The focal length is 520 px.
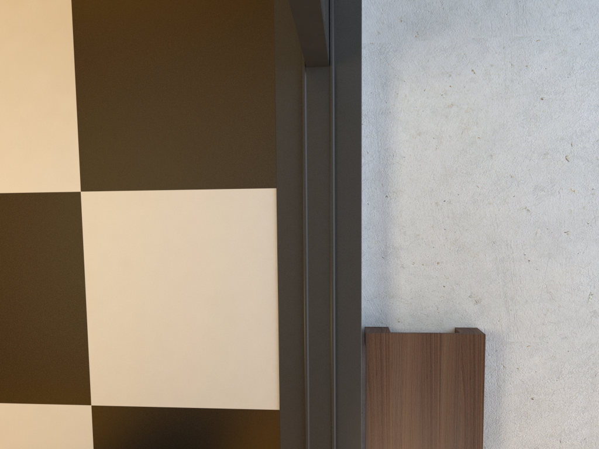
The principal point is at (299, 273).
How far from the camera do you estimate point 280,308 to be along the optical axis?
60.0 inches

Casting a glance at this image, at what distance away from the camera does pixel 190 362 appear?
61.9 inches

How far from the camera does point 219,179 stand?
151cm

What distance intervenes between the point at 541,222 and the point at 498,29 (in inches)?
23.1

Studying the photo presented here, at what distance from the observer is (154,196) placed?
5.03 feet

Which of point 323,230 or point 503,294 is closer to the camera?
point 323,230

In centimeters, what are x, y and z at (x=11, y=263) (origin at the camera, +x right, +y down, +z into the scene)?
(-89, -3, 160)

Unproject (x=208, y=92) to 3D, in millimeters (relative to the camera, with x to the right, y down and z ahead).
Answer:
(-263, -523, 1491)

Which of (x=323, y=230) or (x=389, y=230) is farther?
(x=389, y=230)

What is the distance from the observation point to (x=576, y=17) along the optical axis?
150 centimetres

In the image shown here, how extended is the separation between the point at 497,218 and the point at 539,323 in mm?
350

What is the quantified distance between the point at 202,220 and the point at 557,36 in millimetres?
1171

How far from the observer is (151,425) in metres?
1.60

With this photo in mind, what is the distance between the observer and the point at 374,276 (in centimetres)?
163

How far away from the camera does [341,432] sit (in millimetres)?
1542

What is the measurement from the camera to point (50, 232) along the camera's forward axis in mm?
1576

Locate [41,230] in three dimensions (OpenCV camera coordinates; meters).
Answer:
(-0.79, -0.13, 1.58)

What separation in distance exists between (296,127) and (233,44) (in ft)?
0.97

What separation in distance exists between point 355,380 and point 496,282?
534mm

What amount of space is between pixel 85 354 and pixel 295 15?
45.3 inches

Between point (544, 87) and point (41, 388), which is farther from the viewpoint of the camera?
point (41, 388)
